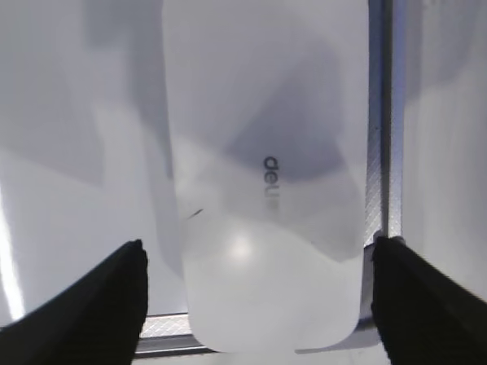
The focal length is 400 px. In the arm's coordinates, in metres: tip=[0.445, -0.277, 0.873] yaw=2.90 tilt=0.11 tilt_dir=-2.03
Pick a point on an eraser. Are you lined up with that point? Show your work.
Eraser: at (265, 162)
Spot straight below the gripper: (257, 246)
Error right in the image: about 0.002 m
Error up in the image: about 0.028 m
Image right, in the arm's axes = (cos(yaw), sin(yaw)) = (cos(2.90), sin(2.90)) = (-0.971, 0.239)
Image up, in the arm's axes = (-sin(yaw), cos(yaw)) = (-0.239, -0.971)
Move = error right * image right + error up * image up = 0.002 * (-0.971, 0.239) + 0.028 * (-0.239, -0.971) = (-0.009, -0.027) m
New position = tip + move = (0.445, -0.277) + (-0.009, -0.027) = (0.436, -0.304) m
Length of the move = sqrt((-0.009)^2 + (-0.027)^2) = 0.028 m
Lined up (within 0.02 m)? 0.028 >= 0.02, so no
